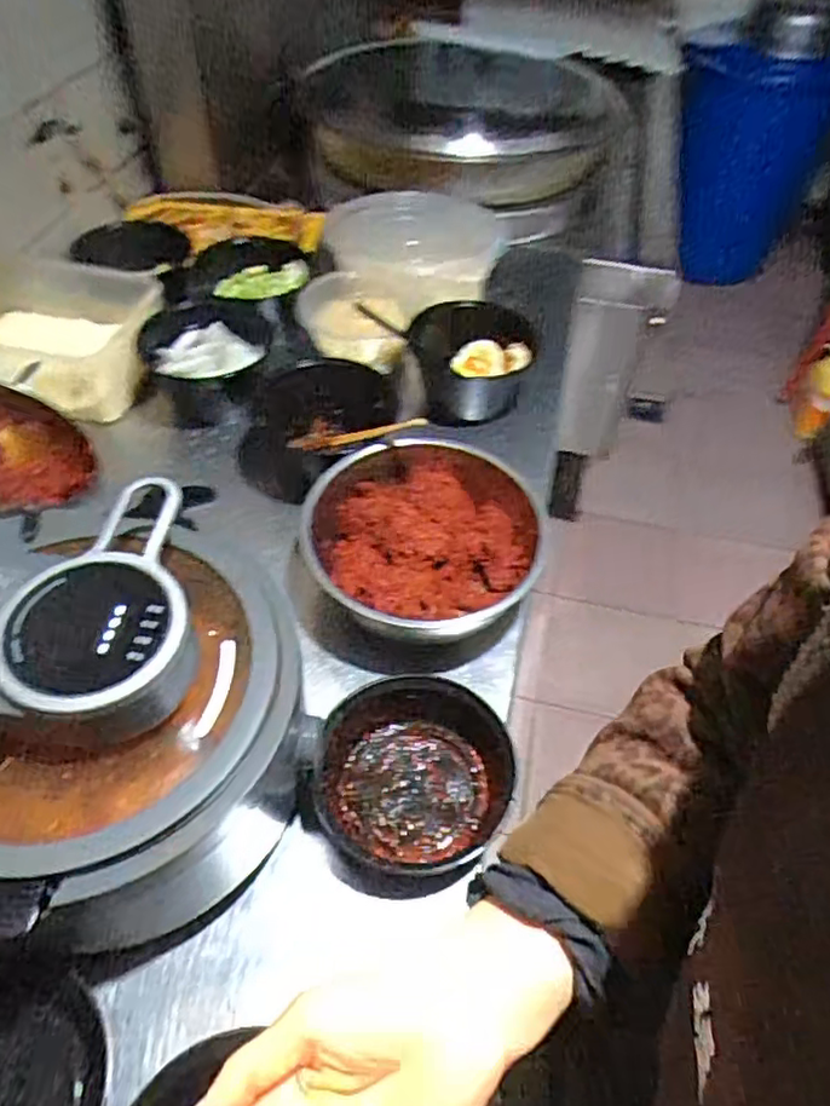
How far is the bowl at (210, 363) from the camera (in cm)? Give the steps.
Edge pixels: (138, 351), (268, 351)
True size: about 16.8 cm
Size in the image = 268 - 138 = 130 px
Focal length: about 730 px
Depth = focal length * true size / size in the image = 730 * 16.8 / 130 = 94.3 cm
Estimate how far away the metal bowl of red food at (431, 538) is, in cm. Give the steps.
Edge pixels: (291, 555), (542, 555)
True size: about 26.3 cm
Size in the image = 542 - 291 = 251 px
Depth = focal length * true size / size in the image = 730 * 26.3 / 251 = 76.5 cm
